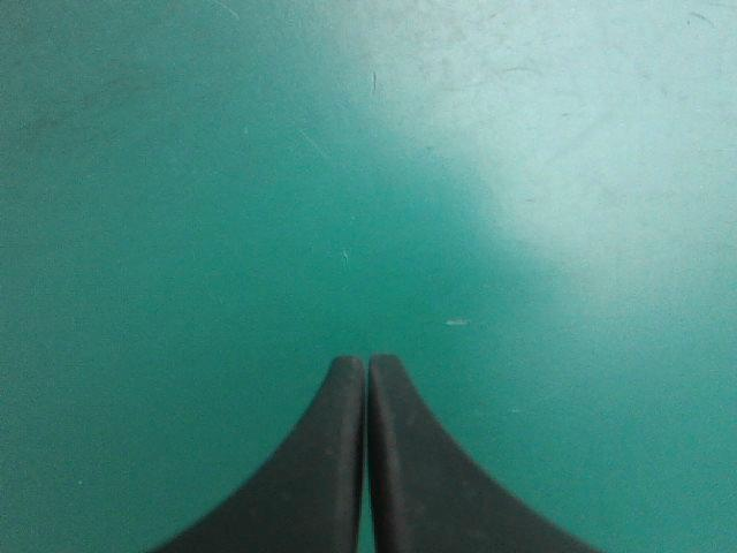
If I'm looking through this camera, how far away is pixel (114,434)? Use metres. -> That's 0.248 metres.
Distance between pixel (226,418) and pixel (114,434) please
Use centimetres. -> Looks like 5.2 centimetres.
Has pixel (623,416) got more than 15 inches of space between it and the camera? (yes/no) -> No.
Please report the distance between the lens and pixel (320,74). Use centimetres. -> It's about 21.3 centimetres away.
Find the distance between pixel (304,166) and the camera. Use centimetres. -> 21.8 centimetres or so.
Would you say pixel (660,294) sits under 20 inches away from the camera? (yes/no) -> Yes.
